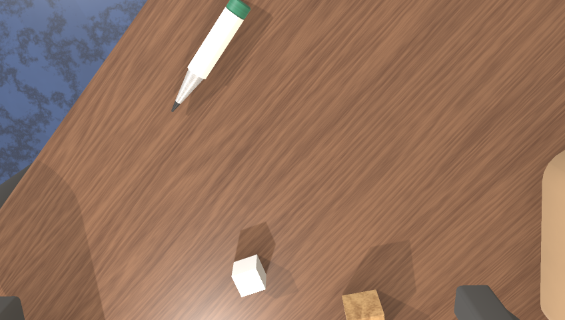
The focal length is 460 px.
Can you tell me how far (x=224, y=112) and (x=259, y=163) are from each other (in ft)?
0.17

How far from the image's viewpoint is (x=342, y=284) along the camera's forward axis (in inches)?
17.36

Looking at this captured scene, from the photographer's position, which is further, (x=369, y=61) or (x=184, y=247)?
(x=184, y=247)

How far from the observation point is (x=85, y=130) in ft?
1.27

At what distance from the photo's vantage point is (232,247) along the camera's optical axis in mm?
426

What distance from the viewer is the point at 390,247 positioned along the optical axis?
16.86 inches

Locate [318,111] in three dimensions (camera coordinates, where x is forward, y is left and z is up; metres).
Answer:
(0.384, -0.030, 0.040)

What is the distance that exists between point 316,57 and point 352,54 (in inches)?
1.11

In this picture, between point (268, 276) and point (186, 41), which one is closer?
point (186, 41)

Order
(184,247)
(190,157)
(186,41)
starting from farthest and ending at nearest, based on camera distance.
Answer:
1. (184,247)
2. (190,157)
3. (186,41)

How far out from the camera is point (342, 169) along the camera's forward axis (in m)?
0.40

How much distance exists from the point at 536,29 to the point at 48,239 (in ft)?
1.48

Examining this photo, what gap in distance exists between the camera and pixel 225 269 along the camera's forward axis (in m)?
0.43

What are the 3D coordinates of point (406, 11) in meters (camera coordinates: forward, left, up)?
(0.358, -0.095, 0.115)

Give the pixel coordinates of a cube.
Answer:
(249,275)

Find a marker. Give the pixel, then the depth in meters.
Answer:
(212, 47), 0.350 meters

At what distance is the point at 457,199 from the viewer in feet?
1.35

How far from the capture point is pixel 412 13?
35.9 centimetres
